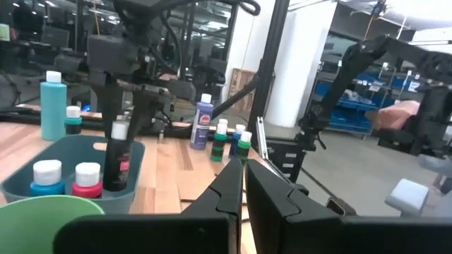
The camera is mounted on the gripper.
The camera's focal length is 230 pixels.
If I push the dark paint bottle seen at (116,168) from its left side, will it move toward the centre or away from the centre of the photo?

toward the centre

From which side should air be blown at the dark paint bottle seen at (116,168) to move it toward the photo's middle, right or left?

left

